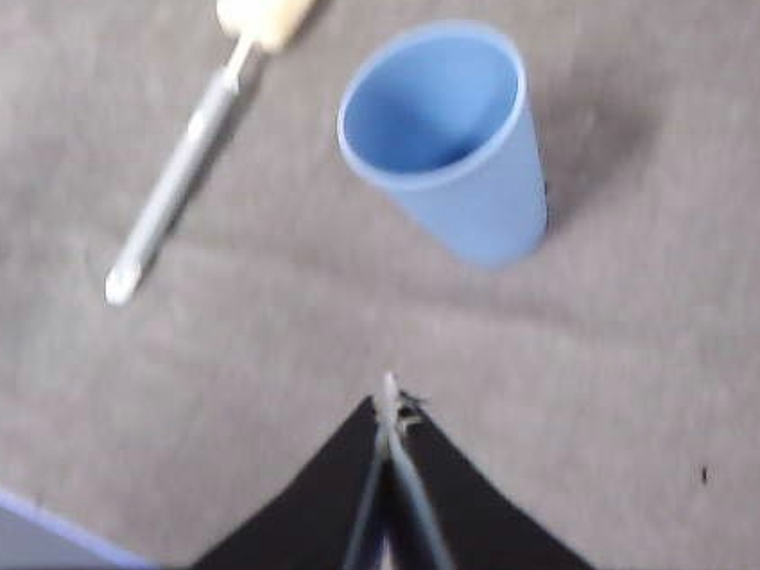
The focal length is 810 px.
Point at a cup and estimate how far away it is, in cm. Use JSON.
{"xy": [436, 124], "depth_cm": 40.0}
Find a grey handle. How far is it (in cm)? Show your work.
Location: (208, 115)
Opposite edges: (110, 303), (232, 72)
Size in pixels = sqrt((232 - 110)^2 + (303 - 72)^2) = 261 px
Physical size: about 17.0 cm
Depth = focal length * physical size / size in pixels = 810 * 17.0 / 261 = 52.8 cm
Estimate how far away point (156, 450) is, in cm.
43.9
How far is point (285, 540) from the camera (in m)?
0.085
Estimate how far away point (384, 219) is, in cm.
45.3
